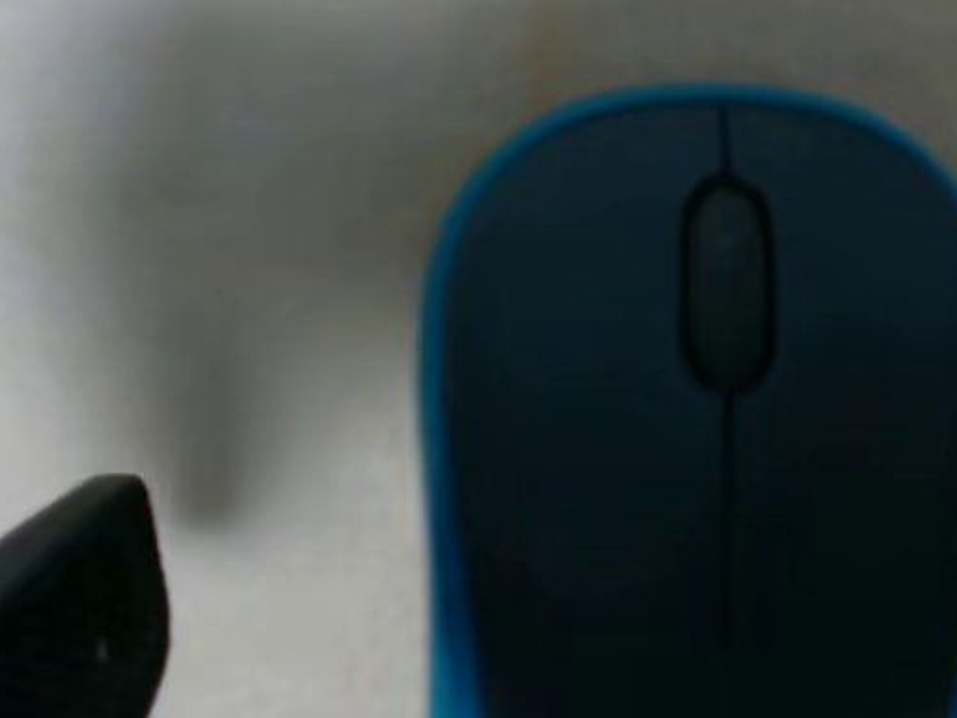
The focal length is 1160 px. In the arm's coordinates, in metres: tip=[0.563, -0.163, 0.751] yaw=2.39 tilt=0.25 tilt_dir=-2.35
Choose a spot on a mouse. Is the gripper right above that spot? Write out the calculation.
Mouse: pixel (714, 339)
Going straight down, the gripper lands at: (615, 547)
Gap right in the picture ≈ 0.009 m
Gap up in the picture ≈ 0.025 m
Picture right, in the arm's axes = (cos(yaw), sin(yaw)) = (cos(2.39), sin(2.39)) = (-0.731, 0.683)
Picture up, in the arm's axes = (-sin(yaw), cos(yaw)) = (-0.683, -0.731)
Move = gap right · picture right + gap up · picture up = 0.009 · (-0.731, 0.683) + 0.025 · (-0.683, -0.731) = (-0.024, -0.012) m
New position = tip + move = (0.563, -0.163) + (-0.024, -0.012) = (0.539, -0.175) m
Length of the move = √((-0.024)² + (-0.012)²) = 0.027 m
Lined up (within 0.02 m)? 0.027 ≥ 0.02, so no
